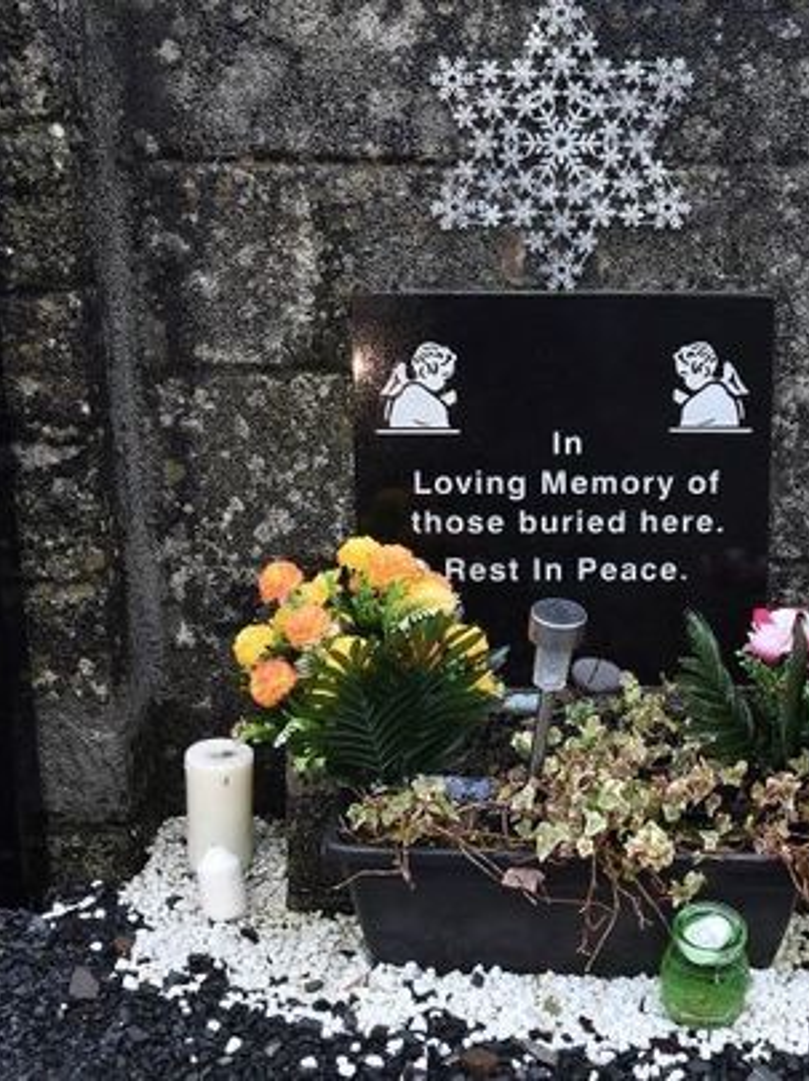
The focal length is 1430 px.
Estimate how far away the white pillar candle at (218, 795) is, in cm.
289.5
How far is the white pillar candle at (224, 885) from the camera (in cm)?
279.1
